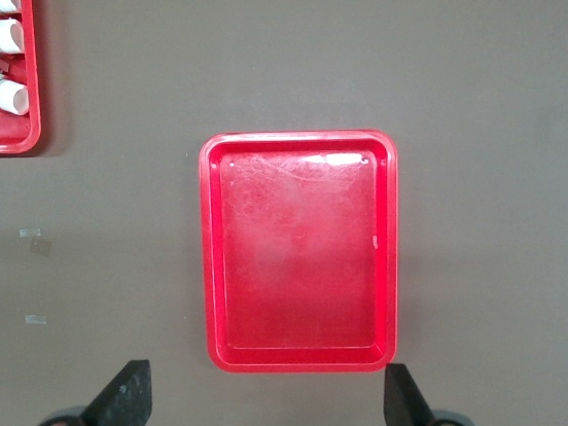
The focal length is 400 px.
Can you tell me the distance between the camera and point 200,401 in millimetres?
599

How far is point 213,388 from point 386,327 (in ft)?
0.904

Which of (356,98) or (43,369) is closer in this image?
(356,98)

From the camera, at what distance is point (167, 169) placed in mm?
578

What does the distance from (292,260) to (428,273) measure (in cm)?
19.6

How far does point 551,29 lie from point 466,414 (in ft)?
1.833

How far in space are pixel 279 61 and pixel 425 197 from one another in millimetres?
278

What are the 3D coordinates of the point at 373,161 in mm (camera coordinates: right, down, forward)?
(125, -72, 555)

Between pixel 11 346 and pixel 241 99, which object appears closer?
pixel 241 99

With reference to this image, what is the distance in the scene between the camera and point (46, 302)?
604 millimetres

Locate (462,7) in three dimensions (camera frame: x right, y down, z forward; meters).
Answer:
(0.242, -0.278, 0.536)

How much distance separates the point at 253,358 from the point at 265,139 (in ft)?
1.020

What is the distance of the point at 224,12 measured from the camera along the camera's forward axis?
55.8 cm

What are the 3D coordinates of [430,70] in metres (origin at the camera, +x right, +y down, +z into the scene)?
(0.202, -0.196, 0.545)

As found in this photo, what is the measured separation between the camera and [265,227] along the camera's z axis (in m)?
0.573

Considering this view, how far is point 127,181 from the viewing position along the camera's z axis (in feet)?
1.915

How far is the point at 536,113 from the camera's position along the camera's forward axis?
53.8cm

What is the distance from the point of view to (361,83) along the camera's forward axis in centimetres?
55.2

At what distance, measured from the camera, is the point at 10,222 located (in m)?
0.600

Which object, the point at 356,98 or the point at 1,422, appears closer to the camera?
the point at 356,98

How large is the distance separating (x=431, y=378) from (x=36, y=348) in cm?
60.0
